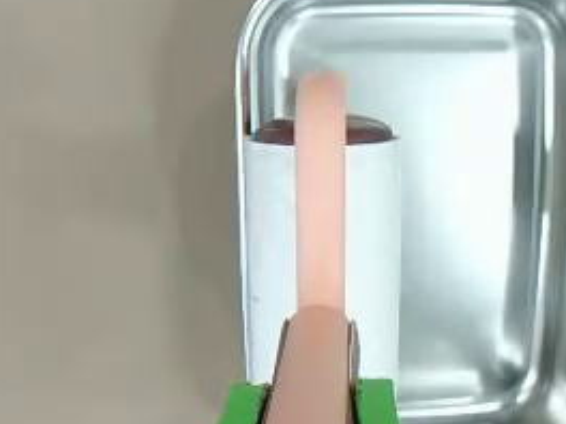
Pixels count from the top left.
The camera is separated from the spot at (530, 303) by 302mm.
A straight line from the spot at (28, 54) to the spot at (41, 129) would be 29mm long.
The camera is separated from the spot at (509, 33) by 277mm.
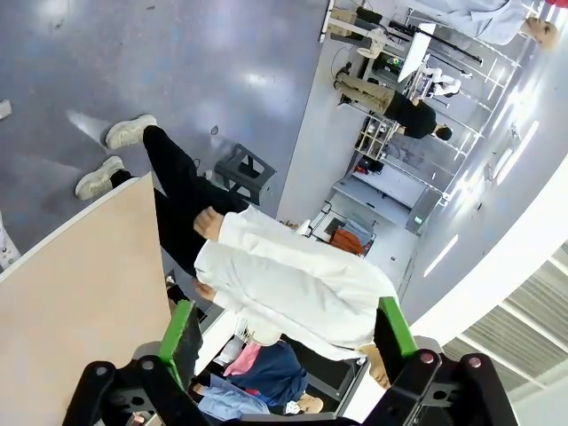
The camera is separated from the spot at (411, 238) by 7485mm.
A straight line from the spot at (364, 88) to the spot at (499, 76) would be 3170mm long.
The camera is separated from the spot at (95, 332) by 618mm.
